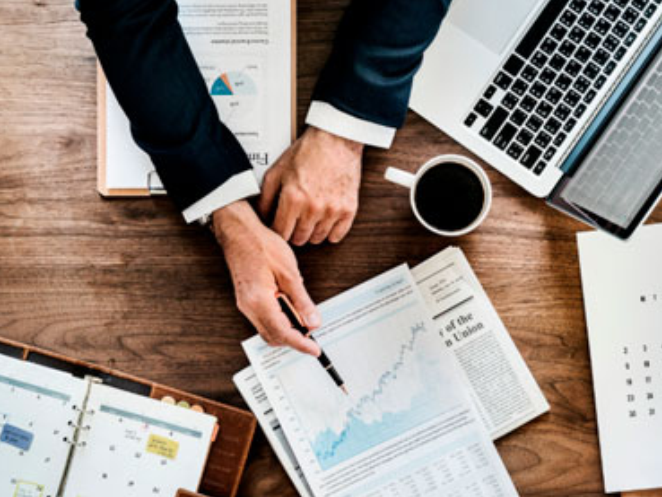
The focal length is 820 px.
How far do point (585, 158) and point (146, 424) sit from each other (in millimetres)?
768

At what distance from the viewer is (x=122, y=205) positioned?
1.28 m

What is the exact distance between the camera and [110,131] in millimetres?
1271

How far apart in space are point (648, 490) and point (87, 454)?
853mm

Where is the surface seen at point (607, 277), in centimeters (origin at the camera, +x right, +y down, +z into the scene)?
(43, 4, 128)

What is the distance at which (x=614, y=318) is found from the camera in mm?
1276

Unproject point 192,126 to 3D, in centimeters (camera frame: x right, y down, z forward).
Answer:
(-20, -18, 118)

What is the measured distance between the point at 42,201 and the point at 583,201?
84 centimetres

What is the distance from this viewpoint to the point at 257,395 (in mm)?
1259

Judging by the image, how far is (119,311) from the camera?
1.27 metres

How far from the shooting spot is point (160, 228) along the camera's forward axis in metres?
1.27

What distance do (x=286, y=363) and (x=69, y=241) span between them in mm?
389

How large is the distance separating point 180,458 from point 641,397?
2.32ft

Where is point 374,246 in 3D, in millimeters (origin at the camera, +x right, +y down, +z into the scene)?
(67, -3, 1281)

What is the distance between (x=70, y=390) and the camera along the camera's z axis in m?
1.22

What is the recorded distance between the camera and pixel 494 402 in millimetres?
1270

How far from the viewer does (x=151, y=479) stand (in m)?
1.21

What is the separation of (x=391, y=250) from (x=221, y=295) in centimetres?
27
